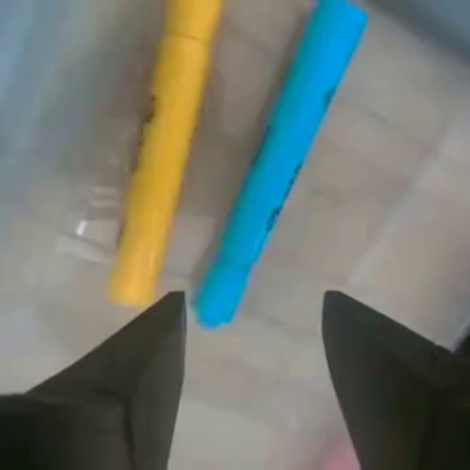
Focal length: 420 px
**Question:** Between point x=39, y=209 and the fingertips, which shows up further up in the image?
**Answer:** Point x=39, y=209.

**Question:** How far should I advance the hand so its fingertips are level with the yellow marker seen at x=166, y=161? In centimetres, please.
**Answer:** About 4.5 centimetres.

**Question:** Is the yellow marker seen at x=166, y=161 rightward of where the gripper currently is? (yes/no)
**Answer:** No.

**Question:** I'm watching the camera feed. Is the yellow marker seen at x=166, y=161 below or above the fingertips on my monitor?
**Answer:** Above.

